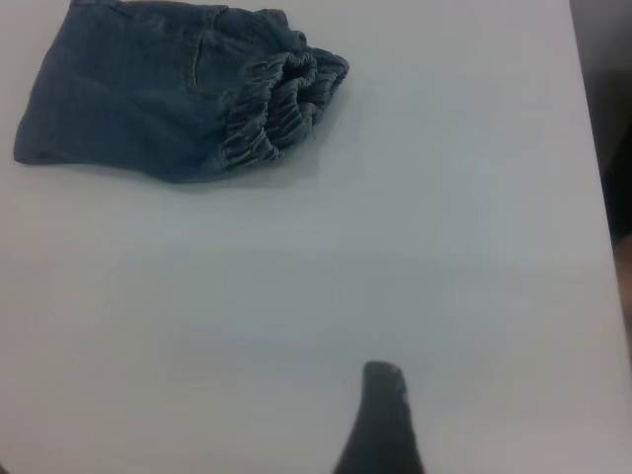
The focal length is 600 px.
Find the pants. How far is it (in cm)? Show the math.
Location: (128, 98)
Edge pixels: (35, 81), (328, 103)
Apparent size = sqrt((328 - 35)^2 + (103 - 81)^2) = 294 px
True size ≈ 27.3 cm
Depth = focal length * true size / apparent size = 600 * 27.3 / 294 = 55.7 cm
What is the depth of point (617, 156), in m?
0.804
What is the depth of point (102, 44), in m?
0.582
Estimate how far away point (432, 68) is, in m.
0.592
